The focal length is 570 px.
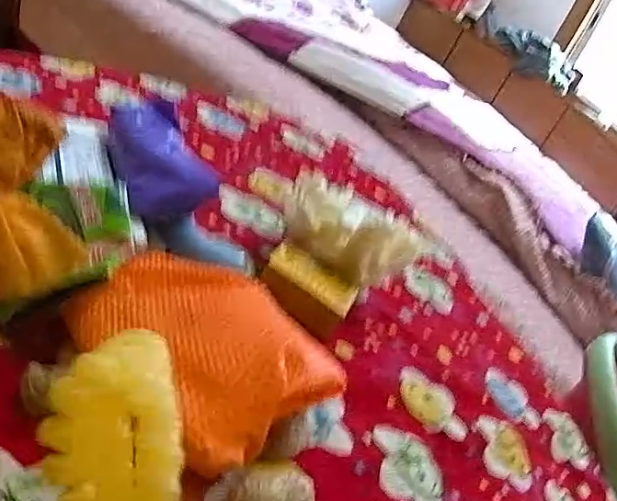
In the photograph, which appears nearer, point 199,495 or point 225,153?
point 199,495

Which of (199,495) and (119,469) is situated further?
(199,495)

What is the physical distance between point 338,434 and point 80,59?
1306 mm

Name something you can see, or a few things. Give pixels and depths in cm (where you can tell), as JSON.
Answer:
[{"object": "yellow foam fruit net", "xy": [119, 470]}, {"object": "purple wrapper", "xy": [155, 157], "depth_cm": 22.9}, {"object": "orange wrapper", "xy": [220, 341], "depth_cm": 15.9}, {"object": "small yellow box", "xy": [312, 286], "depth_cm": 24.4}]

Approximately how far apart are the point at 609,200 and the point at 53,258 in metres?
3.137

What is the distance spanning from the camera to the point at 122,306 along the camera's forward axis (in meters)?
0.165

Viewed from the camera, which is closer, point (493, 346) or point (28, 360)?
point (28, 360)

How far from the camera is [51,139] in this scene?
162 millimetres

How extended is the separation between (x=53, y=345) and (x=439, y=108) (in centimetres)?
100.6

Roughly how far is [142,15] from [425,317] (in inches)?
42.23

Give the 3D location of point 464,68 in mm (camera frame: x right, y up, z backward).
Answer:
(982, 1102, -3203)

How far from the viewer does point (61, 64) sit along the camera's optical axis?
355 millimetres

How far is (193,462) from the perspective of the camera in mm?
135

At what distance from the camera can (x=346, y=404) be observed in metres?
0.217

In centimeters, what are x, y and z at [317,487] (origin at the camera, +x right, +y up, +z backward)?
(0.6, -7.7, -17.6)

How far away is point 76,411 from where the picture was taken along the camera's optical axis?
0.073 m

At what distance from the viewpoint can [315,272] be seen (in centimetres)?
25.5

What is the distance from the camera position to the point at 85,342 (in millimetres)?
153
